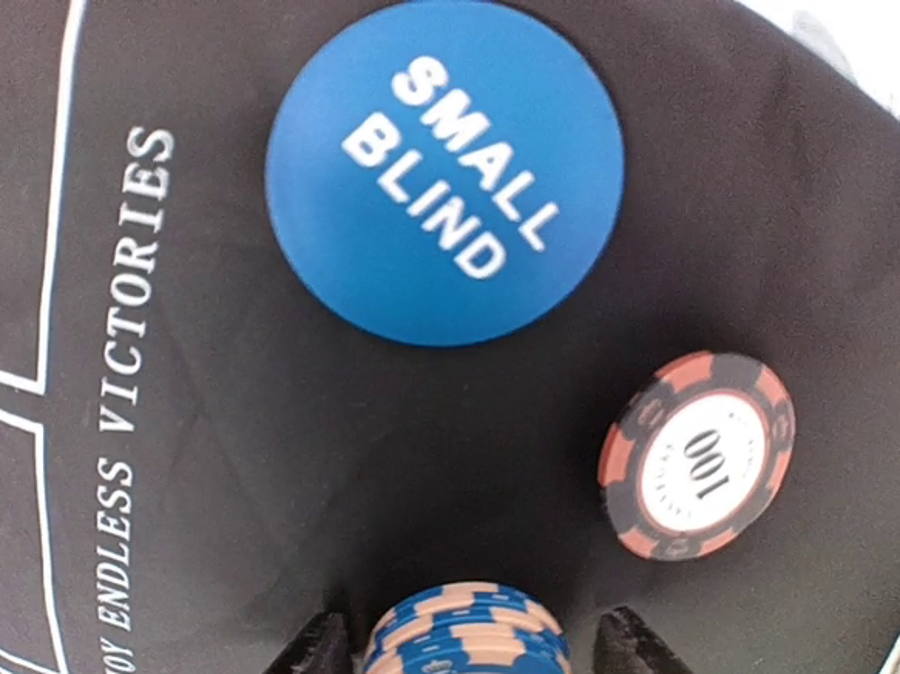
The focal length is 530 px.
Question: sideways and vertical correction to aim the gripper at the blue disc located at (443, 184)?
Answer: left by 0.4 cm; up by 8.1 cm

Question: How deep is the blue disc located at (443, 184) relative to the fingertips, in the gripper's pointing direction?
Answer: 0.8 cm

